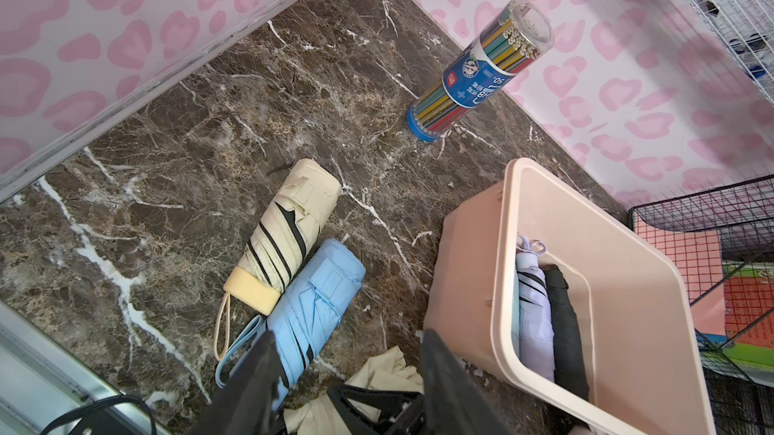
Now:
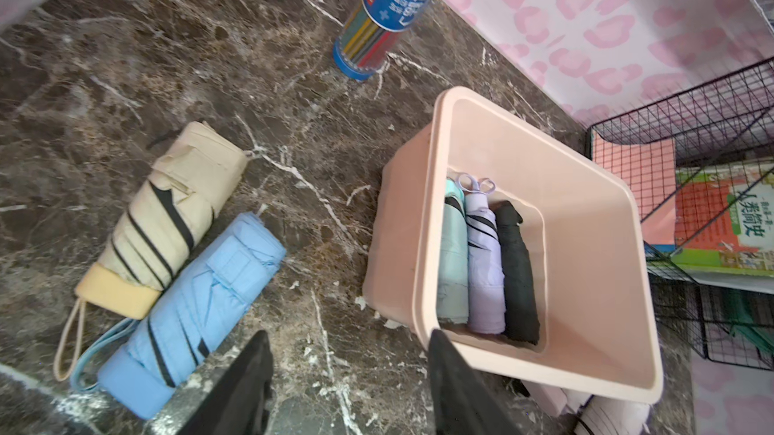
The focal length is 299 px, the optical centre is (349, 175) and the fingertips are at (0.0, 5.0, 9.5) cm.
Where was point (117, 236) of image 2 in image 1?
[256, 244]
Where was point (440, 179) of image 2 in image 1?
[513, 232]
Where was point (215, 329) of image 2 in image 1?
[318, 337]
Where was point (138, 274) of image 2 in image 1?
[270, 277]
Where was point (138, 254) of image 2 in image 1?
[271, 261]
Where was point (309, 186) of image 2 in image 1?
[383, 224]
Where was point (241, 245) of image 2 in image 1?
[334, 265]
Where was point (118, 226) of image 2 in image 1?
[255, 235]
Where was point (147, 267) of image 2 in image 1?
[277, 272]
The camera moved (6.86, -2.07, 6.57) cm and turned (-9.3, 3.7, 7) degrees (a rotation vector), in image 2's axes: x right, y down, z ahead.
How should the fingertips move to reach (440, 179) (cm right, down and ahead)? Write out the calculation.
In image 1: (513, 232)
Lens distortion: small
Without the rotation = (513, 232) rotated by (9.3, -3.7, -7) degrees = (489, 164)
Parallax in x = 489 − 440 = 49 px
Pixels from centre = 489 − 349 = 140 px
Depth = (focal length × move right − pixels from centre × move ahead) ÷ parallax = (299 × 6.86 − 140 × 6.57) ÷ 49 = (2051.14 − 919.8) ÷ 49 = 1131.34 ÷ 49 = 23.1 cm
Right of the camera = (x − centre x) × depth ÷ focal length = (440 − 349) × 23.1 ÷ 299 = 7.0 cm
Down from the camera = (y − centre y) × depth ÷ focal length = (179 − 175) × 23.1 ÷ 299 = 0.3 cm
From the fingertips = (right, down, depth) − fingertips = (7.0, 0.3, 23.1) − (0.0, 5.0, 9.5) = (7.0, -4.7, 13.6) cm
Would closing now pinch that exact spot? no
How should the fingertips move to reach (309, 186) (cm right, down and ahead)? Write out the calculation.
In image 1: (383, 224)
Lens distortion: small
Without the rotation = (383, 224) rotated by (9.3, -3.7, -7) degrees = (366, 172)
Parallax in x = 366 − 309 = 57 px
Pixels from centre = 366 − 349 = 17 px
Depth = (focal length × move right − pixels from centre × move ahead) ÷ parallax = (299 × 6.86 − 17 × 6.57) ÷ 57 = (2051.14 − 111.69) ÷ 57 = 1939.45 ÷ 57 = 34.0 cm
Right of the camera ≈ -4.5 cm
Down from the camera ≈ 1.1 cm
From the fingertips = (right, down, depth) − fingertips = (-4.5, 1.1, 34.0) − (0.0, 5.0, 9.5) = (-4.5, -3.9, 24.5) cm
Would closing now pinch that exact spot? no
